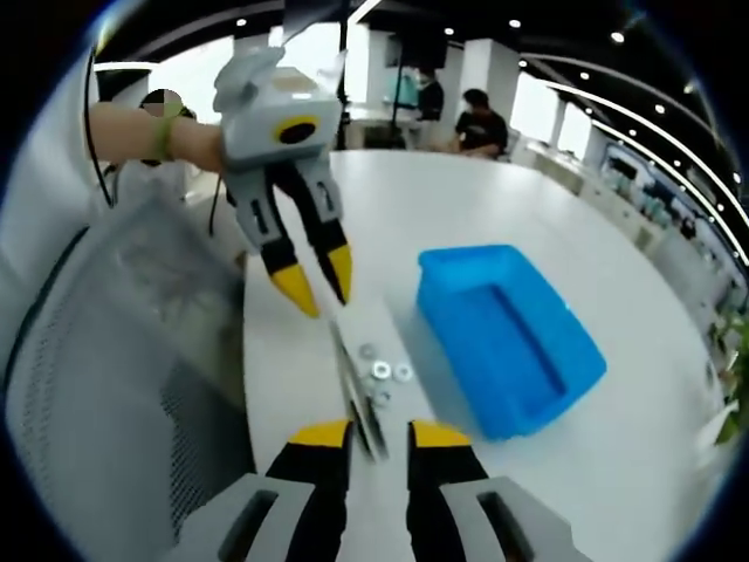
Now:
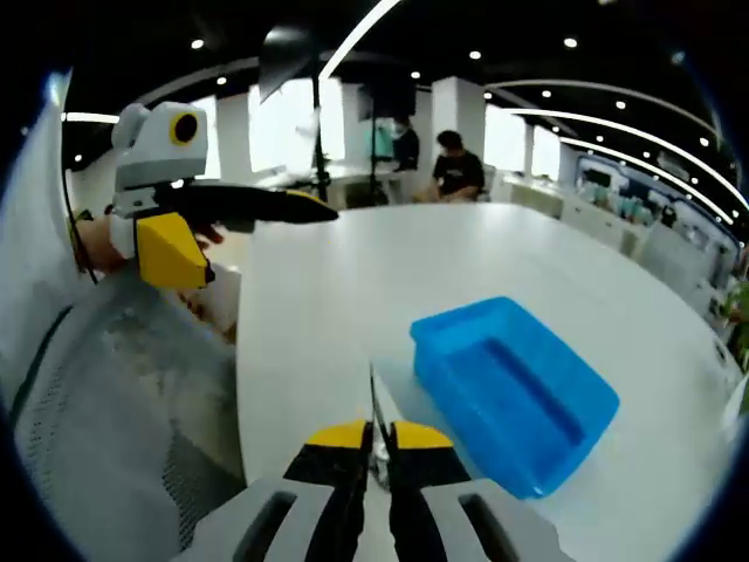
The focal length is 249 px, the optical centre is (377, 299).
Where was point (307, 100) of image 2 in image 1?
[332, 43]
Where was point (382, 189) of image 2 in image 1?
[401, 135]
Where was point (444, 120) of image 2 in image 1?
[473, 78]
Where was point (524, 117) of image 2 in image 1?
[559, 92]
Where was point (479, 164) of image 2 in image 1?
[504, 126]
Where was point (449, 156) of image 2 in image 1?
[474, 113]
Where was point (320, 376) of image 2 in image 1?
[326, 296]
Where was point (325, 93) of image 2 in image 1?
[353, 37]
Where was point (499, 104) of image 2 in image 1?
[533, 74]
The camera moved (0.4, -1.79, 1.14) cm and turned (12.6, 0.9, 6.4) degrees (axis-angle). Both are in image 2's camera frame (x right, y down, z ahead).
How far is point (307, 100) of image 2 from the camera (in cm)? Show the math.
In image 1: (332, 43)
Lens distortion: too large to triangulate
Depth ≈ 290.6 cm
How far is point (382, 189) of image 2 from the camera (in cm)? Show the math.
In image 1: (401, 135)
Lens distortion: too large to triangulate
Depth ≈ 220.9 cm
